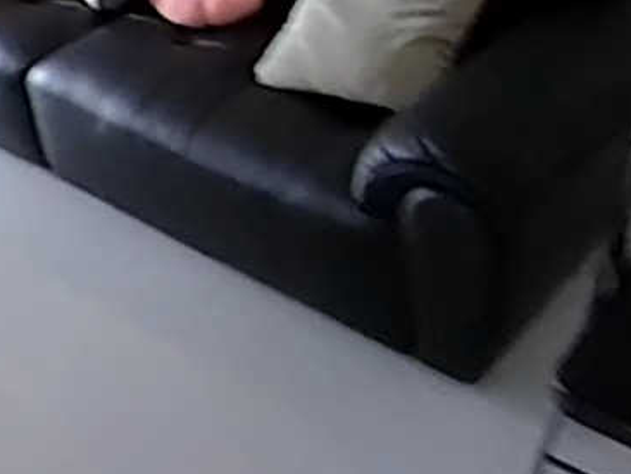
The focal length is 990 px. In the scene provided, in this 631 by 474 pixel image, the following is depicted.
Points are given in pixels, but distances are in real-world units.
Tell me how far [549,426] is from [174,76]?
3.906 feet

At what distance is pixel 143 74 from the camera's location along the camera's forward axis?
2.352 metres

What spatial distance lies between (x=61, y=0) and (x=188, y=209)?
2.754 feet

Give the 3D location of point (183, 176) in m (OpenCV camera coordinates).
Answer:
(-0.284, -0.131, 2.135)

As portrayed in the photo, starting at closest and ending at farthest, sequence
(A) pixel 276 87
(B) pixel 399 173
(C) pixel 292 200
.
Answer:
(B) pixel 399 173 → (C) pixel 292 200 → (A) pixel 276 87

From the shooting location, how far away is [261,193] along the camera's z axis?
6.587 feet

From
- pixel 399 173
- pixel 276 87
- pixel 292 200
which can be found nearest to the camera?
pixel 399 173

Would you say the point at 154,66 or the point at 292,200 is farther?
the point at 154,66

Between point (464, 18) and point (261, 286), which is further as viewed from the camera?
point (261, 286)

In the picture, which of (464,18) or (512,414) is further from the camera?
(464,18)

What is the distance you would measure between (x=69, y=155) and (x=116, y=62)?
0.850ft

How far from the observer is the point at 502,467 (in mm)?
1744

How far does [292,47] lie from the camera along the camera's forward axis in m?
2.138

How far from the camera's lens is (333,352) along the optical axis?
2138 millimetres

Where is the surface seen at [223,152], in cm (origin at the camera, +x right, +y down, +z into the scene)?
(-19.3, -17.8, 207.4)

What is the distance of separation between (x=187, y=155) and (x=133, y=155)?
182 millimetres

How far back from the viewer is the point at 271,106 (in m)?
2.147

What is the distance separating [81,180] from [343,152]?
75.2 cm

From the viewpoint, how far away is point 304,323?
7.227ft

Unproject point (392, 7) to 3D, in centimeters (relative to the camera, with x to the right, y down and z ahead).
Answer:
(15.7, -47.1, 200.4)

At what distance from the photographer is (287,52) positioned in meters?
2.146

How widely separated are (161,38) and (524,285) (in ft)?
3.776

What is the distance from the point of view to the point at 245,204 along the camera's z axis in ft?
6.790
